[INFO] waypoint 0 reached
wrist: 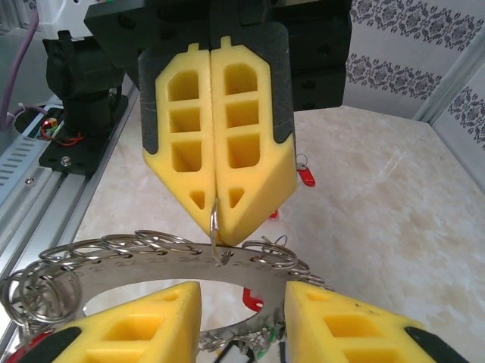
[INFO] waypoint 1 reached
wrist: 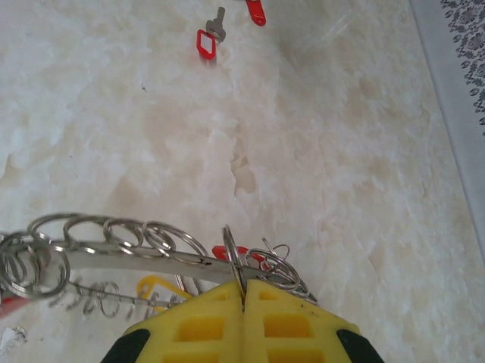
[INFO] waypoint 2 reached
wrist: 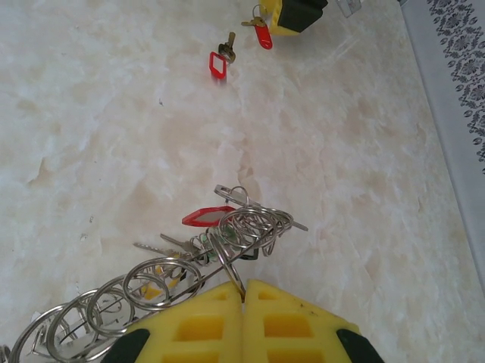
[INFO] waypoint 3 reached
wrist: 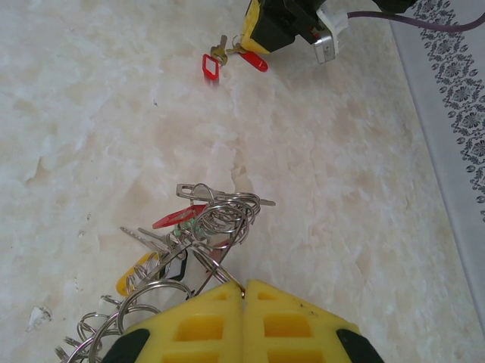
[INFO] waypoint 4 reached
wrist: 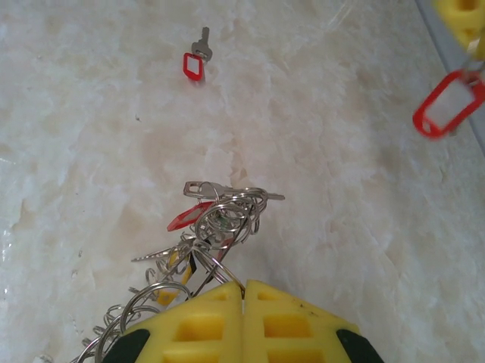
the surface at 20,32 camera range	28.6 centimetres
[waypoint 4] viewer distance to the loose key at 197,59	34.5 centimetres
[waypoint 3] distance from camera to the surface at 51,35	28.4 centimetres
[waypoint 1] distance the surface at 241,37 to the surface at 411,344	41.8 centimetres
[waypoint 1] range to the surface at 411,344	34.6 centimetres
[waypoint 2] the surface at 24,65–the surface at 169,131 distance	13.4 centimetres
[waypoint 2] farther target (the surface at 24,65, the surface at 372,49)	the surface at 372,49
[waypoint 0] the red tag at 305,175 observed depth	50.5 centimetres
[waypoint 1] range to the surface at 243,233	28.5 centimetres
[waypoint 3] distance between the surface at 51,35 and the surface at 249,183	24.7 centimetres
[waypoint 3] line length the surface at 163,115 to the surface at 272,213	16.1 centimetres
